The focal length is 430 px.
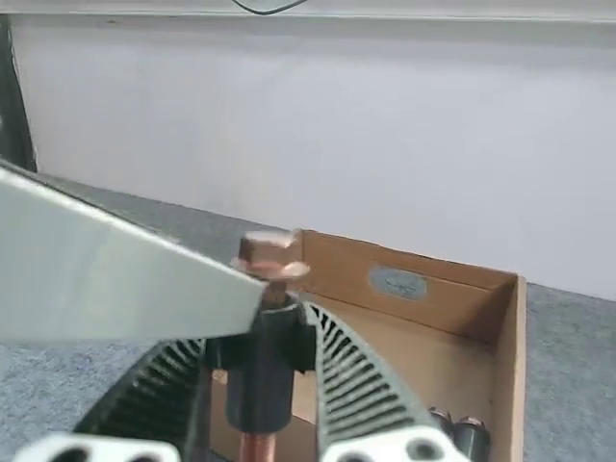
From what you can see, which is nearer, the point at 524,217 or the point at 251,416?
the point at 251,416

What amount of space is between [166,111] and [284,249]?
534 mm

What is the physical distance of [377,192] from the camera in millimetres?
504

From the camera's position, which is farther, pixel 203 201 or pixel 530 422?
pixel 203 201

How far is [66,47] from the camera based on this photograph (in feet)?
2.027

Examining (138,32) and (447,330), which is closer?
(447,330)

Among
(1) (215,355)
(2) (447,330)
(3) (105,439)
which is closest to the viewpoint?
(3) (105,439)

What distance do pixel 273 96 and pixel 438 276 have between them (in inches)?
11.48

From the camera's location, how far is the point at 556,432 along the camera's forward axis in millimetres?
277

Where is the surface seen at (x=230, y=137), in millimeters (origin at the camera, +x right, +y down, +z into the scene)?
(-108, -121, 559)

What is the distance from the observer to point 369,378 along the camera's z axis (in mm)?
93

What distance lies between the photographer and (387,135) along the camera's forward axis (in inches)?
18.72

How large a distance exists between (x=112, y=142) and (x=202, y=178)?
0.535ft

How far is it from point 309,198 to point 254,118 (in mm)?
119

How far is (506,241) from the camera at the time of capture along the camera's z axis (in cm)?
46.2

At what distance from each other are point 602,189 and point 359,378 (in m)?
0.413

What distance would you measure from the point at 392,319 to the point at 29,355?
285 mm

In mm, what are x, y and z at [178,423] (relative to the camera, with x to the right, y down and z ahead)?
(-25, 36, 81)

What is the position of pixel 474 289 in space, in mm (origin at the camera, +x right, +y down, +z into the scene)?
(129, 47, 349)

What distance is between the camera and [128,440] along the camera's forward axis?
0.244 feet

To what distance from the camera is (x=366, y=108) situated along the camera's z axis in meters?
0.474

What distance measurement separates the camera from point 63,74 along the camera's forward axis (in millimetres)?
640

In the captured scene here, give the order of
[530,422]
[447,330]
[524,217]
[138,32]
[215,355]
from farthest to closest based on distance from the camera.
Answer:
1. [138,32]
2. [524,217]
3. [447,330]
4. [530,422]
5. [215,355]
